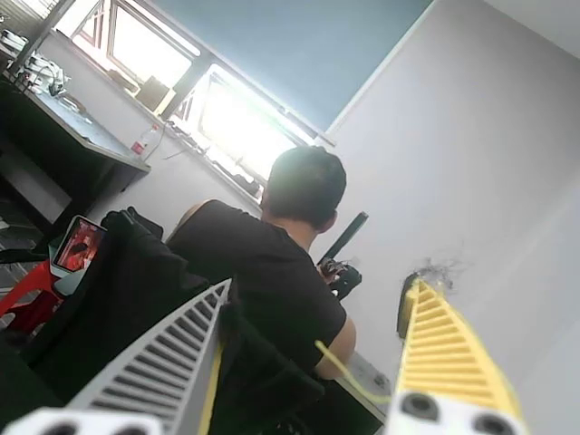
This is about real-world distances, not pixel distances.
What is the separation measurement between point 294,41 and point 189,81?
49.4 cm

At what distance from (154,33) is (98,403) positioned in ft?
6.943

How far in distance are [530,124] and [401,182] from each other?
20.16 inches

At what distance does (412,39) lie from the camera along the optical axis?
5.483ft

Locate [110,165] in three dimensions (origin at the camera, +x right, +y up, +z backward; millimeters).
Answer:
(-735, 203, -1804)

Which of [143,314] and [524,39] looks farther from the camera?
[524,39]

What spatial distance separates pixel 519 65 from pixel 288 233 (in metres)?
1.325

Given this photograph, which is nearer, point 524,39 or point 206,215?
point 206,215

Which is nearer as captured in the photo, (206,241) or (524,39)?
(206,241)

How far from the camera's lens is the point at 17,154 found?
1.926 metres

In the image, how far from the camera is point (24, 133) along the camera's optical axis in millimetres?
1874

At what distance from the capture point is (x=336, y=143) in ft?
5.502

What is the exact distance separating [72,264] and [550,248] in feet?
5.336

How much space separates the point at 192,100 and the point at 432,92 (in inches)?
39.55

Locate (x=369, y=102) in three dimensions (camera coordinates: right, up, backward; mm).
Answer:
(370, 443, -1677)

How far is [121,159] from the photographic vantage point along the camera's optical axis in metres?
1.649

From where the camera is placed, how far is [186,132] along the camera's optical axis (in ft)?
5.888

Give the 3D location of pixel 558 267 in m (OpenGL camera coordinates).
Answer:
(0.999, -0.199, -1.470)

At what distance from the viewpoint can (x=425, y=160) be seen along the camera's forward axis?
63.49 inches

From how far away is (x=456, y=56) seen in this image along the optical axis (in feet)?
5.346

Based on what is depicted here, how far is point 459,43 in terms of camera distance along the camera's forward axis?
1.634m
